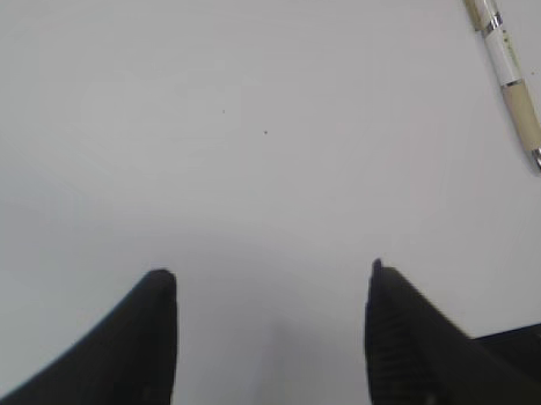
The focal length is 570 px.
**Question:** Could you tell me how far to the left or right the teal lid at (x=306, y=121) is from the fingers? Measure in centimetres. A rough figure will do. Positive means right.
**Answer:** Not visible.

